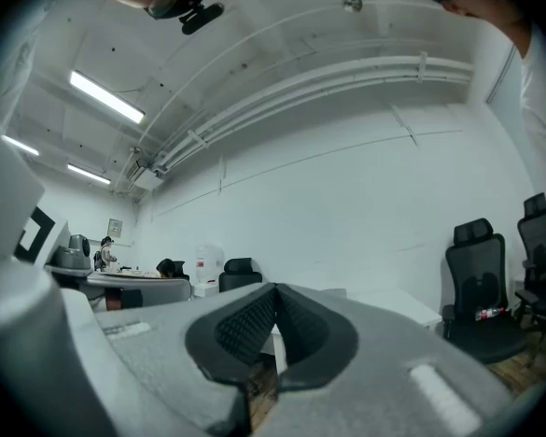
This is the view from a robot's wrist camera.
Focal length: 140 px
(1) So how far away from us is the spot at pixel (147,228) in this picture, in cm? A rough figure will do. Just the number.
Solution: 307
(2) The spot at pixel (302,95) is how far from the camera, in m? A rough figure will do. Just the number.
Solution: 1.27
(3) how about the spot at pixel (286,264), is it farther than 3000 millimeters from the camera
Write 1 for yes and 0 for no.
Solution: 0
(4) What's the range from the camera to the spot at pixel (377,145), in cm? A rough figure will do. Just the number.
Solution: 117
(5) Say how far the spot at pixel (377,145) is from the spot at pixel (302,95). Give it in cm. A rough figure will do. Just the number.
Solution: 100
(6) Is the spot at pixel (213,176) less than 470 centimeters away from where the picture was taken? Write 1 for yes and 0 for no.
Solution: 1
